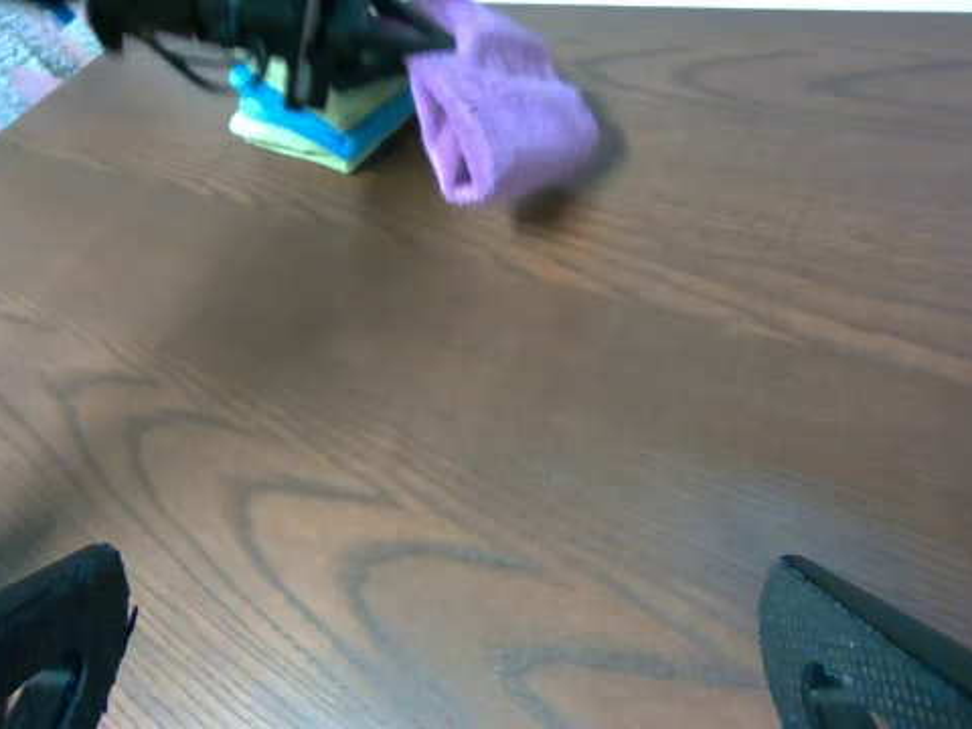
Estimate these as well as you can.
* **the cloth at column 507, row 120 distance from fingertips:** 363 mm
